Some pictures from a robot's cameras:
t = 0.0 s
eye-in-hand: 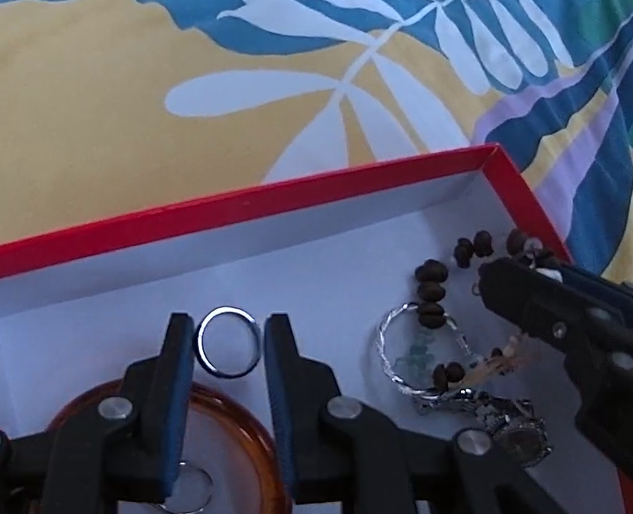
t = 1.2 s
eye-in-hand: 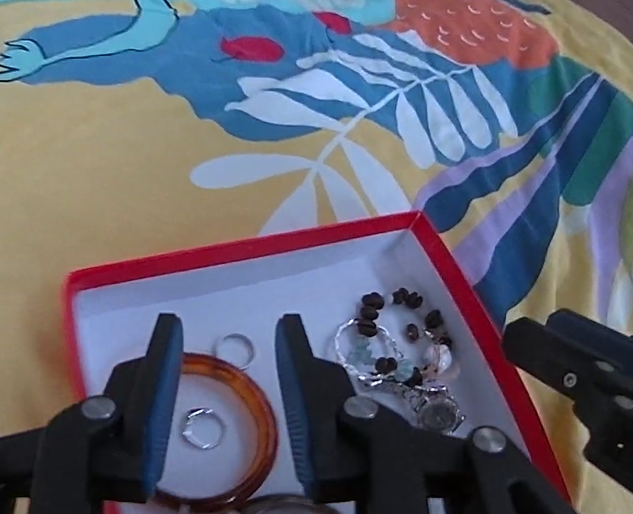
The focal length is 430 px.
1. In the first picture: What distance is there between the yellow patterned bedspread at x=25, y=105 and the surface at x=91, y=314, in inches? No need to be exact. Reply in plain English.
Straight-line distance, the yellow patterned bedspread at x=25, y=105 to the surface at x=91, y=314: 4 inches.
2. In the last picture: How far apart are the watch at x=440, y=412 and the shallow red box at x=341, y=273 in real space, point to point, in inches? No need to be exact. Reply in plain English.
The estimated distance from the shallow red box at x=341, y=273 to the watch at x=440, y=412 is 4 inches.
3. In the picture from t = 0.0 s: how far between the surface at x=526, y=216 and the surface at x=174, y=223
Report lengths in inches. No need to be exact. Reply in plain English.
The distance from the surface at x=526, y=216 to the surface at x=174, y=223 is 5 inches.
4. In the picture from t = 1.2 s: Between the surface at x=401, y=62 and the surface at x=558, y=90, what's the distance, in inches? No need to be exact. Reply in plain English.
The distance from the surface at x=401, y=62 to the surface at x=558, y=90 is 8 inches.
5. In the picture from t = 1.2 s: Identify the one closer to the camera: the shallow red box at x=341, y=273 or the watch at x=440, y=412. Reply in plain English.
In the comparison between the shallow red box at x=341, y=273 and the watch at x=440, y=412, the closer to the camera is the watch.
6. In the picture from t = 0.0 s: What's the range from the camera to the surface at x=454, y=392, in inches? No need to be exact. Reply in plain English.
The camera sees the surface at x=454, y=392 at a depth of 6 inches.
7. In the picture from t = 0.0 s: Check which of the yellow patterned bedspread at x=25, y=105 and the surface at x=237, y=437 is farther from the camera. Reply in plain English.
Ranking the yellow patterned bedspread at x=25, y=105 and the surface at x=237, y=437 by depth, the farther comes out as the yellow patterned bedspread at x=25, y=105.
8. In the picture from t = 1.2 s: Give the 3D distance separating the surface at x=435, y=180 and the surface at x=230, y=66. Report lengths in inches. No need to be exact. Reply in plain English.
The surface at x=435, y=180 and the surface at x=230, y=66 sit about 8 inches from each other.
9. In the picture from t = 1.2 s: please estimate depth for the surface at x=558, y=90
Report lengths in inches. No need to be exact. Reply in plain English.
The surface at x=558, y=90 is at a depth of 17 inches.
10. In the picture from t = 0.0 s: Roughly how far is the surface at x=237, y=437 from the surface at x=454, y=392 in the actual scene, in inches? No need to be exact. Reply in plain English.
The Euclidean distance from the surface at x=237, y=437 to the surface at x=454, y=392 measures 3 inches.
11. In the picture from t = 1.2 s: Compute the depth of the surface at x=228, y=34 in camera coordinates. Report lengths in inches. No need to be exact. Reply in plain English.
The distance between the lens and the surface at x=228, y=34 is 15 inches.
